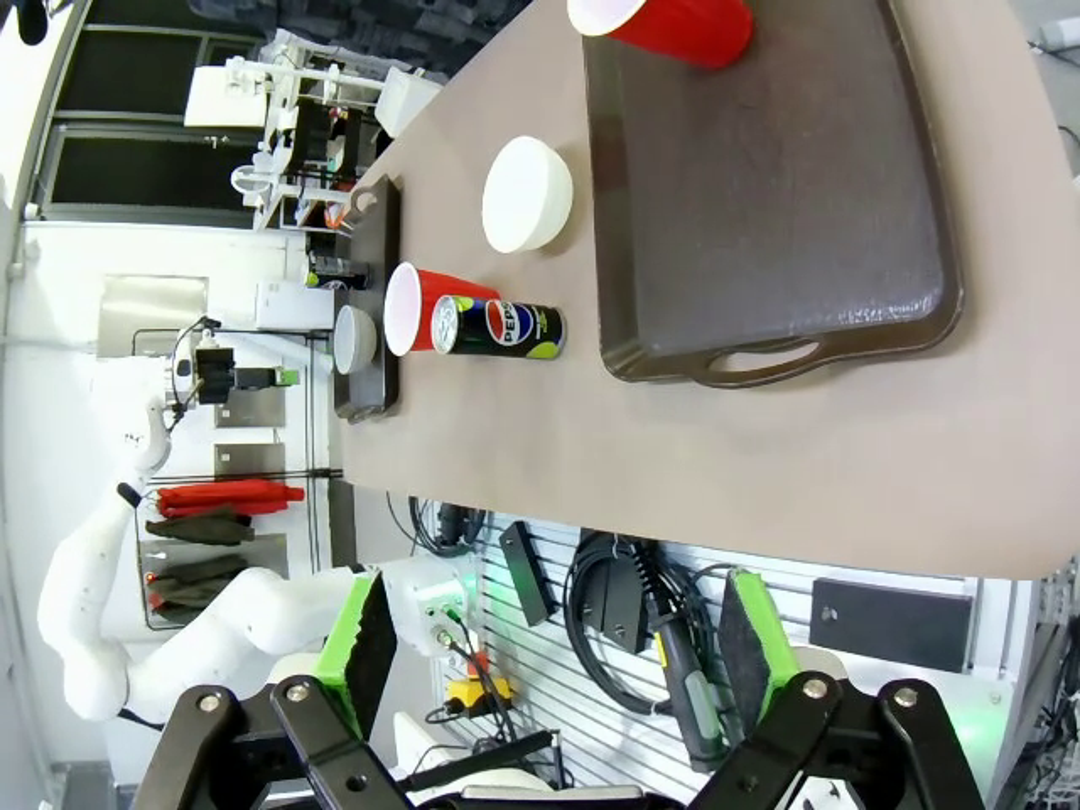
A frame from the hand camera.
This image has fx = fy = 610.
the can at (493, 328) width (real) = 0.048 metres
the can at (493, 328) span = 0.122 metres
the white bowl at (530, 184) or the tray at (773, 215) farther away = the white bowl
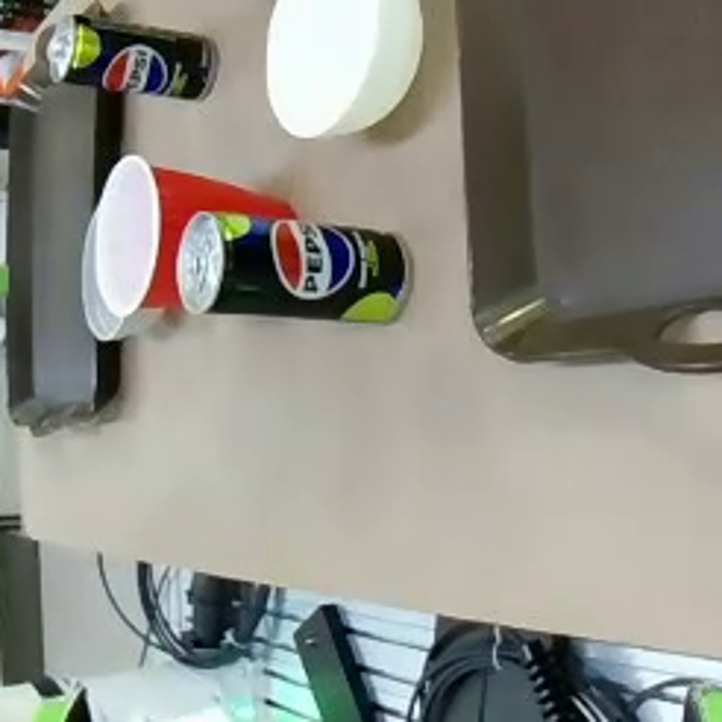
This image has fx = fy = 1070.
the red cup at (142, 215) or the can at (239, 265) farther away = the red cup
